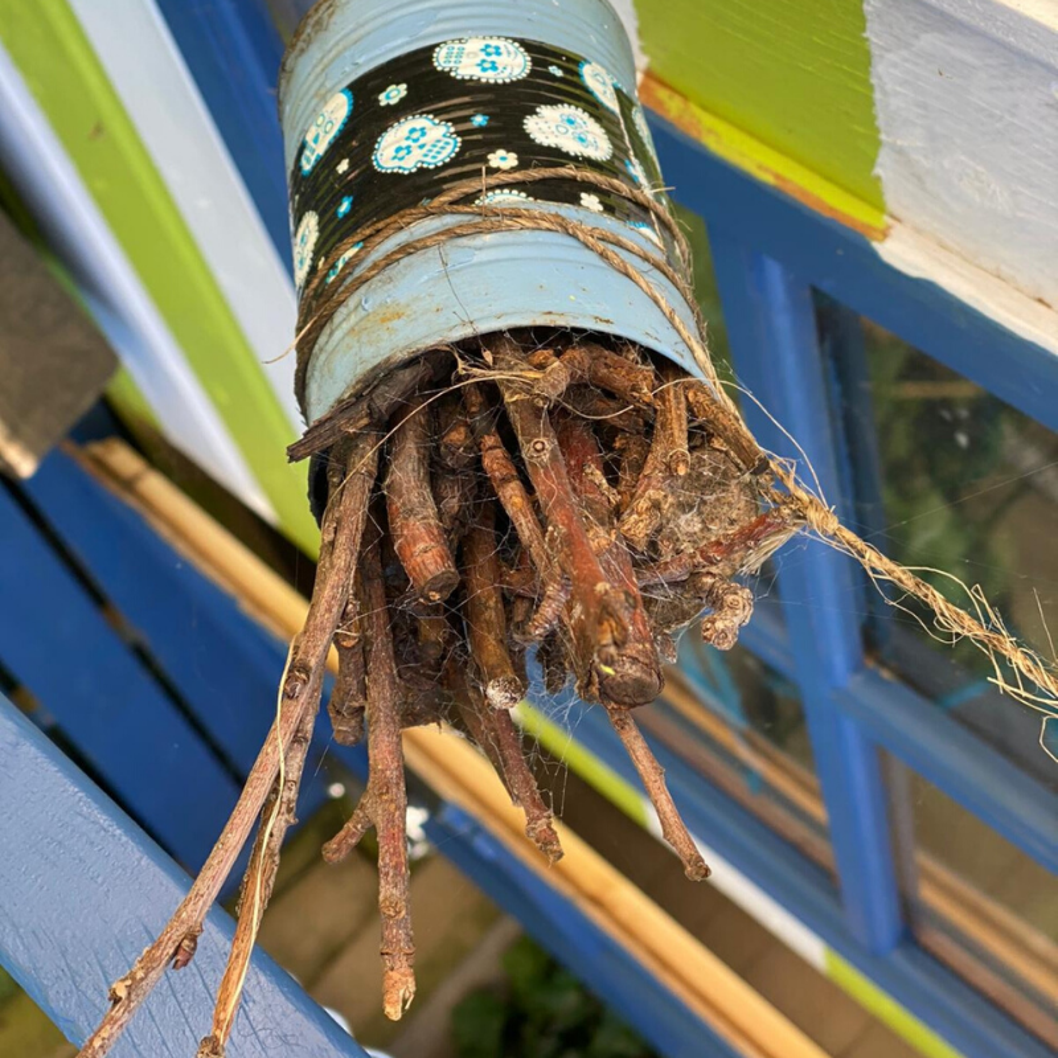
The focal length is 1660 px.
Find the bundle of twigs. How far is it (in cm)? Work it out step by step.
Pixel: (527, 564)
Edge pixels: (389, 1013), (638, 352)
Size in pixels = √((638 - 389)² + (1013 - 352)²) = 706 px
Physical size ≈ 14.0 cm
Distance = focal length × physical size / size in pixels = 1660 × 14.0 / 706 = 32.9 cm
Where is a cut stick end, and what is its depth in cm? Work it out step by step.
Pixel: (631, 677)
Edge pixels: (599, 688), (660, 669)
Size in pixels = √((660 - 599)² + (688 - 669)²) = 64 px
Physical size ≈ 1.1 cm
Distance = focal length × physical size / size in pixels = 1660 × 1.1 / 64 = 28.5 cm
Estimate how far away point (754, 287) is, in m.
0.445
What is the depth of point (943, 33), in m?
0.363
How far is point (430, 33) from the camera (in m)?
0.341
